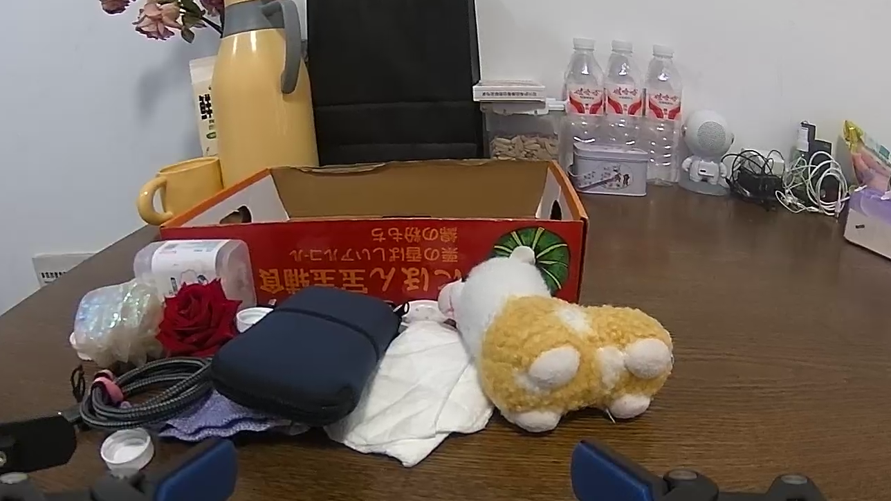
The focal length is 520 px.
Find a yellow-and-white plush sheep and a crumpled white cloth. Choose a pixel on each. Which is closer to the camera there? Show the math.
Yellow-and-white plush sheep: at (564, 353), depth ≈ 22.2 cm
Crumpled white cloth: at (419, 402), depth ≈ 26.1 cm
Compare the depths: 22.2 < 26.1
Closer to the camera: yellow-and-white plush sheep
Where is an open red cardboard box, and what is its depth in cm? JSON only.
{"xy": [405, 252], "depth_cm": 35.4}
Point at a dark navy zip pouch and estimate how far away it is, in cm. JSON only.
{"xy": [305, 361], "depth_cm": 23.7}
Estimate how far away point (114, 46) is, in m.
0.854
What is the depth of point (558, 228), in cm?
32.7
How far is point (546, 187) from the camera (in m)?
0.514
